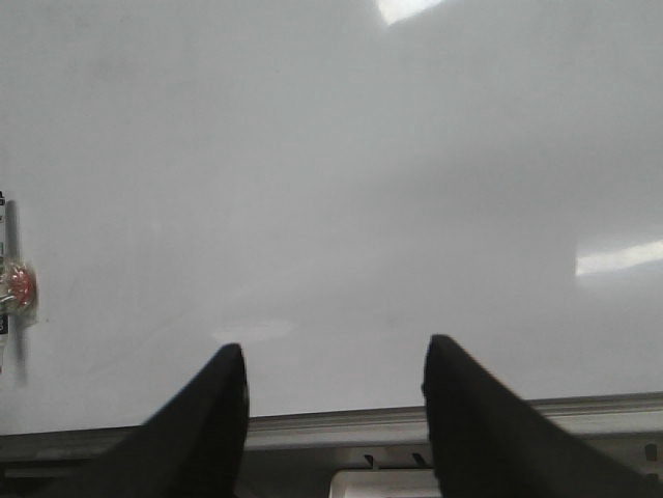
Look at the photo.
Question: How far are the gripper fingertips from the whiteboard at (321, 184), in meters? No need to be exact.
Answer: 0.21 m

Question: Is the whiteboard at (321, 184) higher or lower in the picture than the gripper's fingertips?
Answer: higher

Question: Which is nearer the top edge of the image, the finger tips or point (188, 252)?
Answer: point (188, 252)

